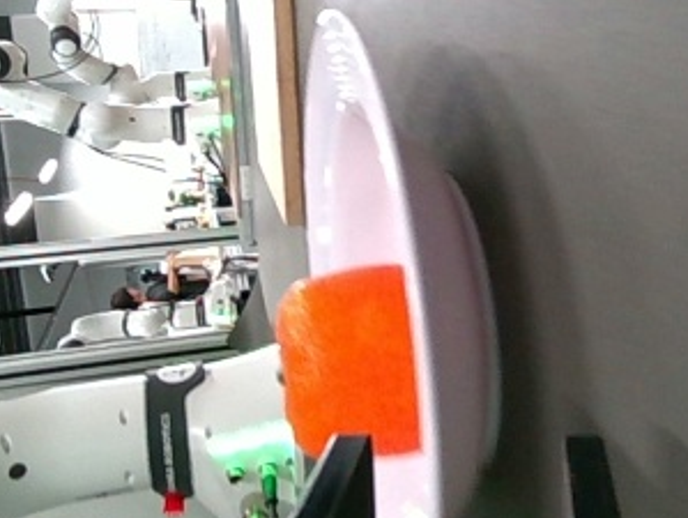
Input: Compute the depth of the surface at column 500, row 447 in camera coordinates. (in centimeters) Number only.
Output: 27.1
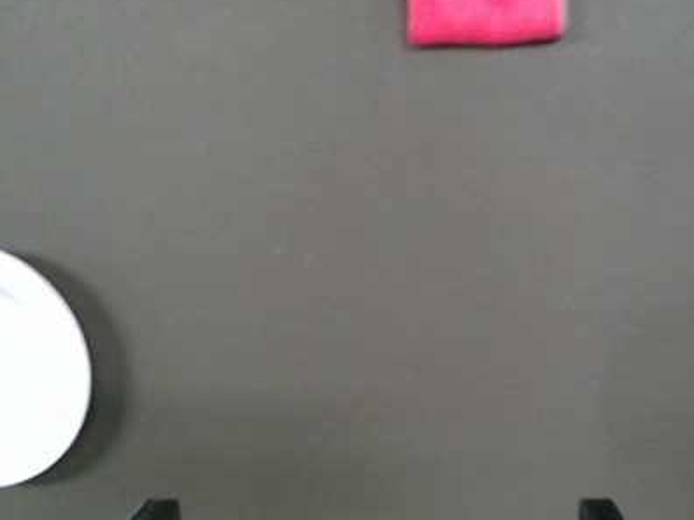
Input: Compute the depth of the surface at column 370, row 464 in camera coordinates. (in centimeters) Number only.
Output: 59.7
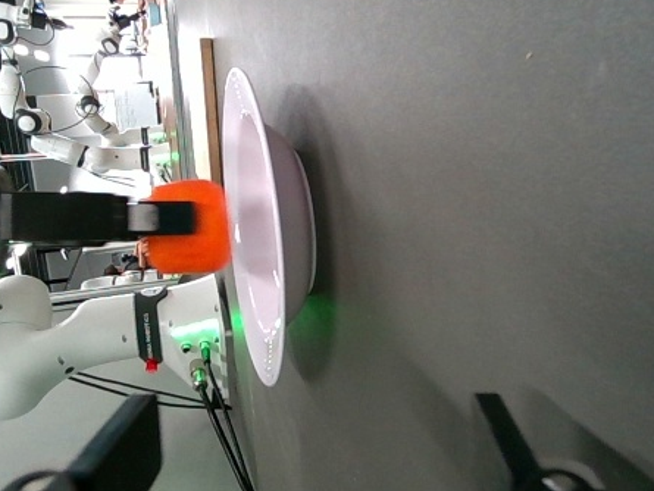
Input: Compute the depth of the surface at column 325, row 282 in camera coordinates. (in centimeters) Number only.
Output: 34.7
